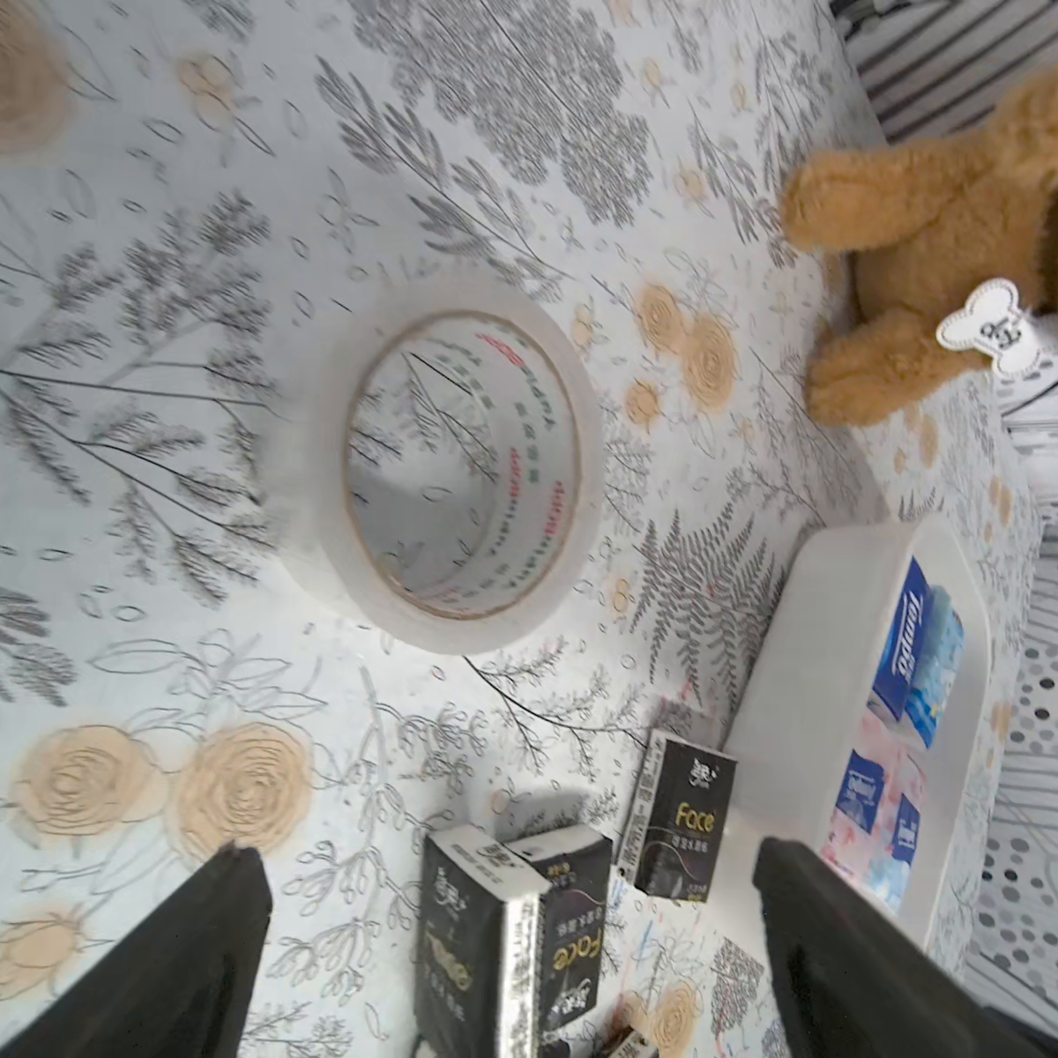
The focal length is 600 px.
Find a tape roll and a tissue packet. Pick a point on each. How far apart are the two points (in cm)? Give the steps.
Tape roll: at (439, 490), depth ≈ 20.9 cm
Tissue packet: at (944, 633), depth ≈ 33.0 cm
Gap across the image ≈ 27.5 cm
Depth gap = 33.0 − 20.9 = 12.1 cm
Distance = √(gap across the image² + depth gap²) = √(27.5² + 12.1²) = 30.0 cm
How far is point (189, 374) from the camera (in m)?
0.161
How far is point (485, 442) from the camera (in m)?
0.220
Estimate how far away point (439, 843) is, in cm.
20.6
